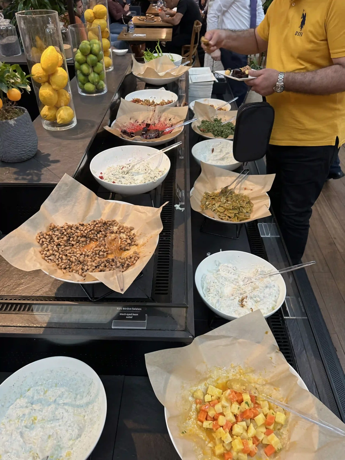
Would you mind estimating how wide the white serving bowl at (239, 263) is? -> 0.31 m
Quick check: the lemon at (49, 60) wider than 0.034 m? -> yes
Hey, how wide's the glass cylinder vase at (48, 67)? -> 0.13 m
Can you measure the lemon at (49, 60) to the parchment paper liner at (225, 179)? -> 0.78 m
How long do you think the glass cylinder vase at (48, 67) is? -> 0.44 m
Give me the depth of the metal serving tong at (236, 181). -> 1.61 m
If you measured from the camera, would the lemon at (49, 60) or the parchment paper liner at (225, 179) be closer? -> the lemon
